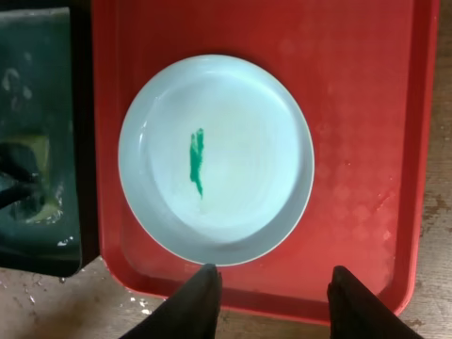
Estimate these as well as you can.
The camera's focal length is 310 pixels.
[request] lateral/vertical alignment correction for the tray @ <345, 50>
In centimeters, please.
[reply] right: 6.0 cm; up: 5.5 cm
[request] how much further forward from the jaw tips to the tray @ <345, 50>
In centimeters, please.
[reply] approx. 20.5 cm
